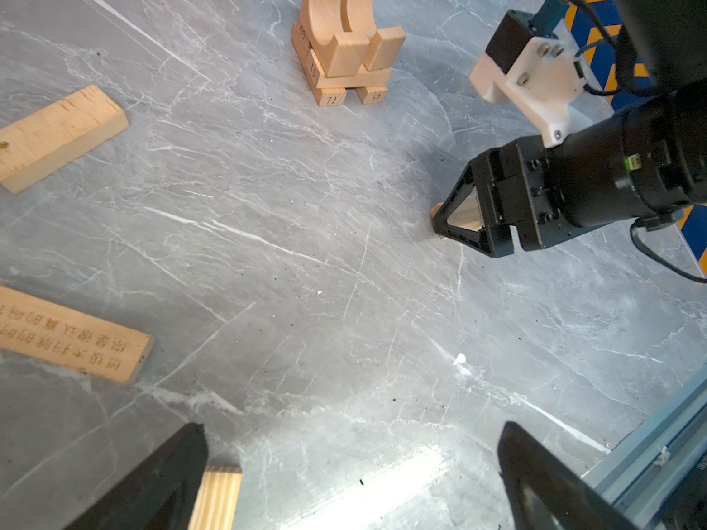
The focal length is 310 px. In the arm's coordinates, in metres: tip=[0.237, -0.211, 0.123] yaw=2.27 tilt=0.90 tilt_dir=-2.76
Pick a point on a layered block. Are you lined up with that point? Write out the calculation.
Layered block: at (215, 503)
Spot straight below the gripper: (284, 417)
Gap right in the picture: about -0.035 m
Gap up in the picture: about -0.035 m
Picture right, in the arm's axes = (cos(yaw), sin(yaw)) = (cos(2.27), sin(2.27)) = (-0.644, 0.765)
Picture up, in the arm's axes = (-sin(yaw), cos(yaw)) = (-0.765, -0.644)
Move = gap right * picture right + gap up * picture up = -0.035 * (-0.644, 0.765) + (-0.035) * (-0.765, -0.644) = (0.049, -0.004) m
Target = tip + move = (0.237, -0.211) + (0.049, -0.004) = (0.286, -0.215) m
Length of the move = sqrt(0.049^2 + (-0.004)^2) = 0.049 m
Lined up (within 0.02 m)? 0.049 >= 0.02, so no
